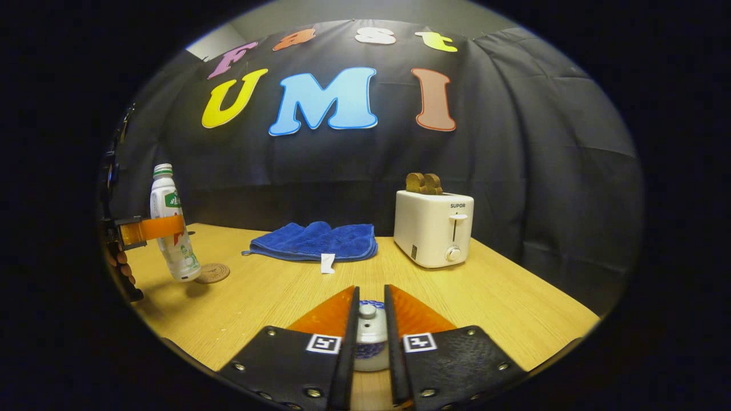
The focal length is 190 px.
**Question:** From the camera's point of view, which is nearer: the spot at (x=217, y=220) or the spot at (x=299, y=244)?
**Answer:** spot at (x=299, y=244)

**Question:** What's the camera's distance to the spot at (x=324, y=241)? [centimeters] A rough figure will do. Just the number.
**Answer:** 40

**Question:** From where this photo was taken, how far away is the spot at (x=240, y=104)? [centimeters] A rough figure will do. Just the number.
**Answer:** 43

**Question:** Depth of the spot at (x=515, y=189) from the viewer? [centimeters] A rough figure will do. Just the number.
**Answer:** 45

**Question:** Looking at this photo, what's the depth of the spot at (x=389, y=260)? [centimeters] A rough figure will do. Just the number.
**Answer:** 39

